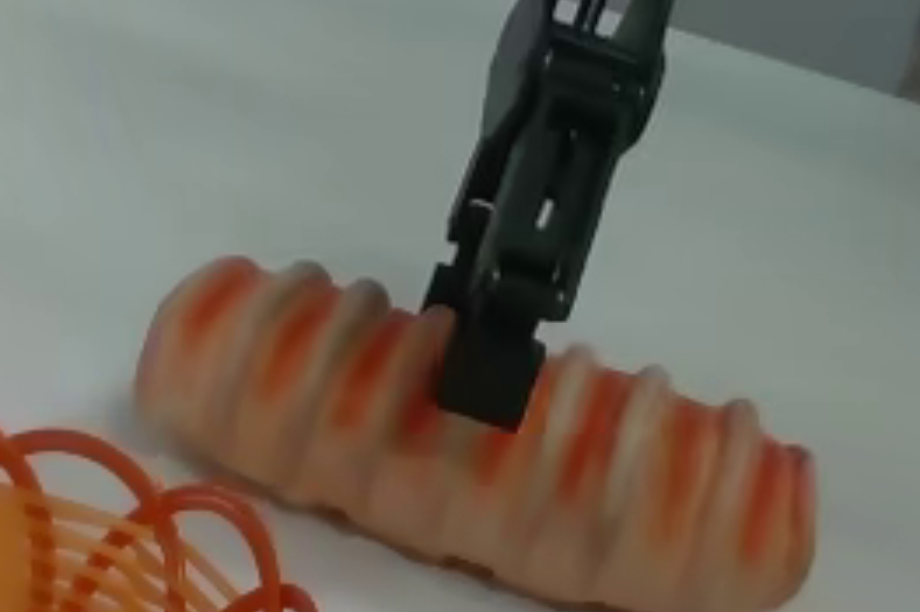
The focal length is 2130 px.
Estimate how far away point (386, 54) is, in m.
0.733
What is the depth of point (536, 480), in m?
0.405
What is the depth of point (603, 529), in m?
0.402
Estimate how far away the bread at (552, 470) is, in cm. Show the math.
Real span ≈ 13.9 cm
Edges: (147, 341), (813, 553)
Apparent span = √((813 − 147)² + (553 − 341)²) = 699 px
Depth = focal length × real span / apparent span = 2130 × 13.9 / 699 = 42.4 cm
